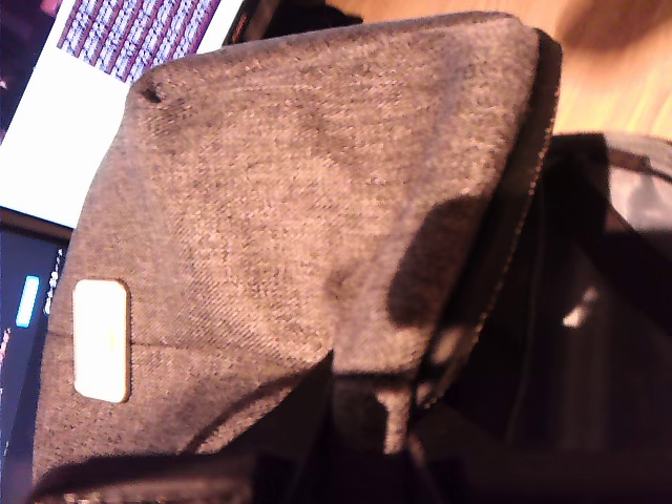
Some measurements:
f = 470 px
- sensor-to-spot at pixel (x=127, y=68) distance: 463 mm.
- depth to the spot at pixel (x=66, y=55): 431 mm.
- the spot at pixel (x=5, y=366) depth (from camera): 445 mm.
- the spot at pixel (x=69, y=143) depth value: 463 mm.
- dist the spot at pixel (x=69, y=143) to the spot at pixel (x=66, y=55): 80 mm.
- the spot at pixel (x=28, y=382) depth from viewpoint: 457 mm.
